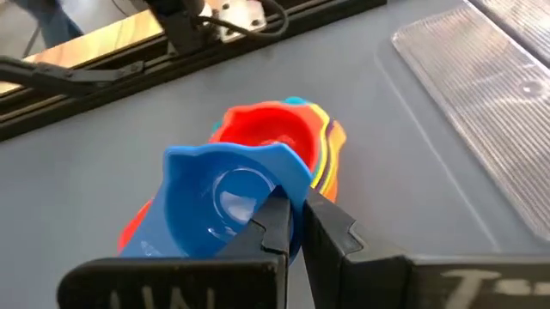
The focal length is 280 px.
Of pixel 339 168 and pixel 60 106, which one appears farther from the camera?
pixel 60 106

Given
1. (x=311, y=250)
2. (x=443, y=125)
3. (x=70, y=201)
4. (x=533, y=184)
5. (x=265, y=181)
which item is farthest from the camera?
(x=70, y=201)

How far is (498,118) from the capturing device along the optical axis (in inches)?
7.64

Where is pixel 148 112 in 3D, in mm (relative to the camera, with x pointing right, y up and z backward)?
(-135, 46, -297)

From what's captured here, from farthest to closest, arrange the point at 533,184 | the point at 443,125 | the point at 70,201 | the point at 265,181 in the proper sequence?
1. the point at 70,201
2. the point at 443,125
3. the point at 533,184
4. the point at 265,181

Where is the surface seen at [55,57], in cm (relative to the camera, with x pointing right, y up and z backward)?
(-30.0, 13.4, -37.8)

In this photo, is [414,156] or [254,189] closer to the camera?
[254,189]

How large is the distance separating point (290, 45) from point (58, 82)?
0.250m

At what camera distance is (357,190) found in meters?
0.199

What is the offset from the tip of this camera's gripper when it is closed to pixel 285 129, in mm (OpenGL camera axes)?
(-4, 34, -55)

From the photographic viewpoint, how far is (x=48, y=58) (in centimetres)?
38.4

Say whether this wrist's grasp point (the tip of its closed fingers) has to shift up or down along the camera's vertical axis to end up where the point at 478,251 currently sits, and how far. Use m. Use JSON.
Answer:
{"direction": "down", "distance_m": 0.038}

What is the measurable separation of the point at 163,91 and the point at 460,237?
29.6 centimetres

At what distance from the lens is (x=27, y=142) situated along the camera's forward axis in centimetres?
32.7

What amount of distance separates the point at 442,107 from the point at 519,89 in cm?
5.2

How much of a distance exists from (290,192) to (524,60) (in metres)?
0.232

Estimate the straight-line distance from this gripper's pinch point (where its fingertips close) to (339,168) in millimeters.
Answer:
108

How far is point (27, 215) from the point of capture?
0.274m

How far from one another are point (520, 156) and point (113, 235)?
0.308 metres

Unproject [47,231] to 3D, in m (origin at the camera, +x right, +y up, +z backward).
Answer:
(-0.211, -0.071, -0.258)

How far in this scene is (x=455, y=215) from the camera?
0.174 m

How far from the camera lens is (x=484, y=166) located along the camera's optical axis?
183mm

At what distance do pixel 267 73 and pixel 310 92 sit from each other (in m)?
0.052

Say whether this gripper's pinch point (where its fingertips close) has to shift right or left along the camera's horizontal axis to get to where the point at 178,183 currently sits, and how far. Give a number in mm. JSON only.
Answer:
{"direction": "left", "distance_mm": 48}

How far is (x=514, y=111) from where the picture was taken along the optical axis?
7.62 inches

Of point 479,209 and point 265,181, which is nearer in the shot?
point 265,181

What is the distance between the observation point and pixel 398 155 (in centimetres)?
20.3
